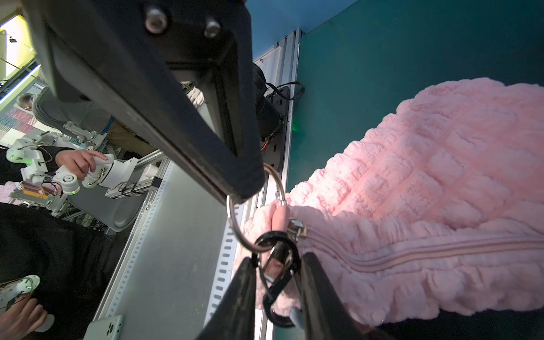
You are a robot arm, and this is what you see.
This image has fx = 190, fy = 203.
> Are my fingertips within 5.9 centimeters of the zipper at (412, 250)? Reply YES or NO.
NO
